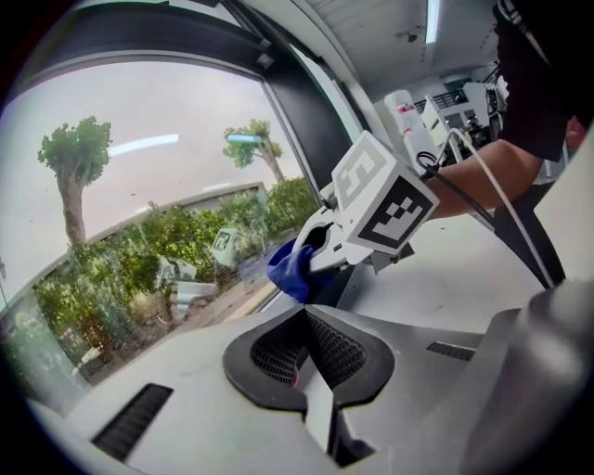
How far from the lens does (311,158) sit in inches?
13.60

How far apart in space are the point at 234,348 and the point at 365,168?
0.137 m

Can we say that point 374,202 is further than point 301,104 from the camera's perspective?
No

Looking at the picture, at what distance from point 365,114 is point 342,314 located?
3.317m

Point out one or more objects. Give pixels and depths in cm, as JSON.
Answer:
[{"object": "cloth", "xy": [290, 269], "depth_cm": 17.9}]

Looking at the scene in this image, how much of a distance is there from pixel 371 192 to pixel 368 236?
0.032 metres

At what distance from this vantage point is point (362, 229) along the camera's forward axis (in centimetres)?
9.4

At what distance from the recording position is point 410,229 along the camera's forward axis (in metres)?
0.100

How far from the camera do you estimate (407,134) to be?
112.9 cm

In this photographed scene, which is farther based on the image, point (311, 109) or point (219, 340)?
point (311, 109)

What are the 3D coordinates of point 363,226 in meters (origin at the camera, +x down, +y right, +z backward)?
(-0.005, 0.044, -0.092)

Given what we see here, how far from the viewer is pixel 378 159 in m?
0.081

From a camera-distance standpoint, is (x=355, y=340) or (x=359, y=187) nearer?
(x=355, y=340)

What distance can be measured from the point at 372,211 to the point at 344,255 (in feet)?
0.232

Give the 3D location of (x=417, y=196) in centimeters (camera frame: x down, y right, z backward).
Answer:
(-2.7, 8.4, -8.1)

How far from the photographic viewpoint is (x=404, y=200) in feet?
0.272

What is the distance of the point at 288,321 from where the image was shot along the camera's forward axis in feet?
0.276

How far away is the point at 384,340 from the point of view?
0.181 ft
